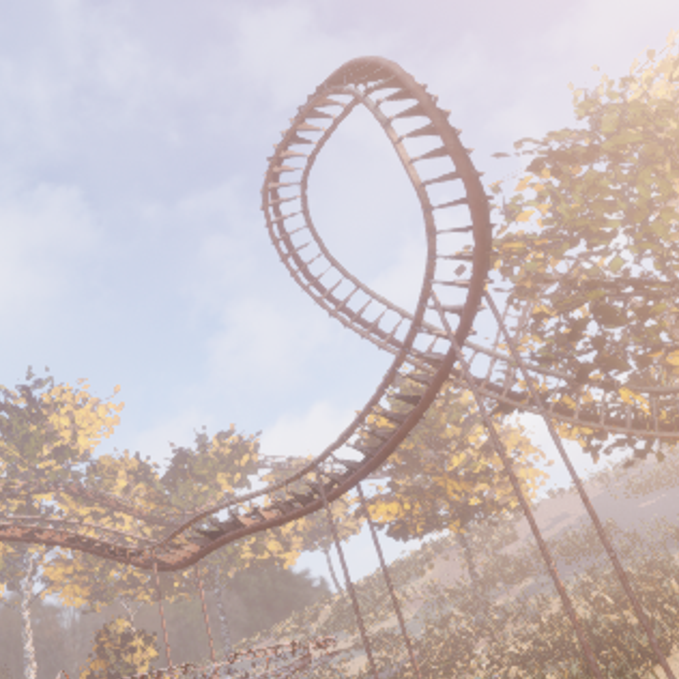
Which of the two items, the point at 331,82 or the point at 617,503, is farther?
the point at 617,503

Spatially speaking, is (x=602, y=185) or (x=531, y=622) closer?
(x=602, y=185)

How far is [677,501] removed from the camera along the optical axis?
2330 inches

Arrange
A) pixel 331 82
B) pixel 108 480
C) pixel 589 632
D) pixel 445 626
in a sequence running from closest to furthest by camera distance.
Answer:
1. pixel 331 82
2. pixel 589 632
3. pixel 445 626
4. pixel 108 480

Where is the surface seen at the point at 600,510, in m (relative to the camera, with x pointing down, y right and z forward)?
(14.44, 21.62, 67.27)

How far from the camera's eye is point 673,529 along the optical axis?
4864 centimetres

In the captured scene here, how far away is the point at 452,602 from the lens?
54.5 meters

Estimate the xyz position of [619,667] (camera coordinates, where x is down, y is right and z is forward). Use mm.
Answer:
(10189, 8404, 24996)

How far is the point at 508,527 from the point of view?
72.1 meters

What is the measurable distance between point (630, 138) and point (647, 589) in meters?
22.3

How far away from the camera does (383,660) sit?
46.7 metres

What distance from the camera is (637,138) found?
2815 cm

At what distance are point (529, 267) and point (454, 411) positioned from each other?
17.5 meters

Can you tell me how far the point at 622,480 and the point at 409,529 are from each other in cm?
3918

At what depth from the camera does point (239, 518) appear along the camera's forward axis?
87.9ft

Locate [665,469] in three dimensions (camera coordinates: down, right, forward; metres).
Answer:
(11.00, 27.60, 69.11)

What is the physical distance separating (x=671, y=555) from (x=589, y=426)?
64.8ft

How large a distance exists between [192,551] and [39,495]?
38299 mm

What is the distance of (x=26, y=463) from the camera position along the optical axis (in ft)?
214

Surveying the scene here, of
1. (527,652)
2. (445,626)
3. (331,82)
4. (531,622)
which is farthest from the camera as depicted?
(445,626)

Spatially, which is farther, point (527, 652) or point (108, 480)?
point (108, 480)

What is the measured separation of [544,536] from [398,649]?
22577 mm

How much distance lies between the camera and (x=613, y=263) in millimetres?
30246
